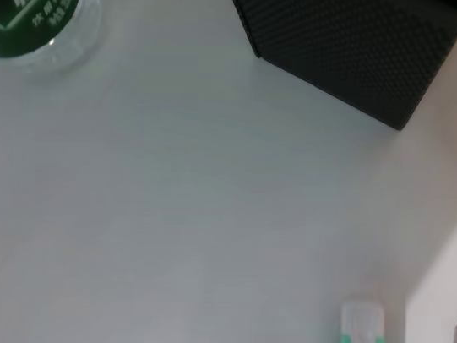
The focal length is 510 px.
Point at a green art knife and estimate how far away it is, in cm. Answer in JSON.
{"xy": [362, 324], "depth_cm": 19.2}
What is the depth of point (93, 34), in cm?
23.0
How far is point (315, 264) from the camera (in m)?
0.202
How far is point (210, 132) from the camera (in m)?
0.220
